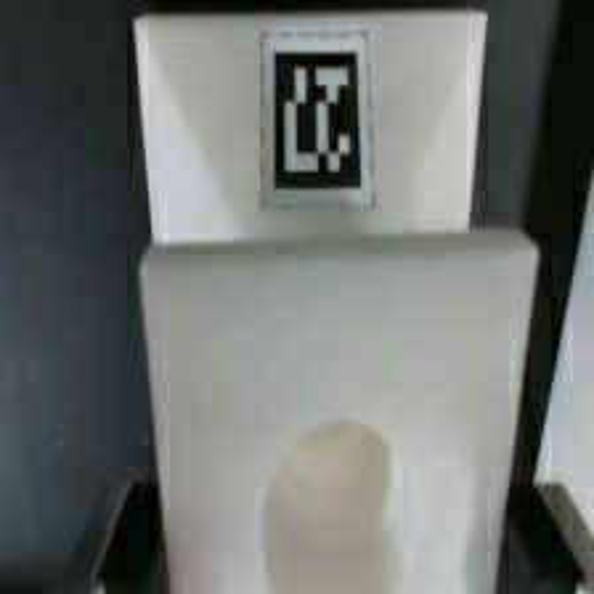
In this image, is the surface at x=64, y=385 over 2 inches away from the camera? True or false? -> True
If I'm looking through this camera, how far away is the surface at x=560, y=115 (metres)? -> Close to 0.120 metres.
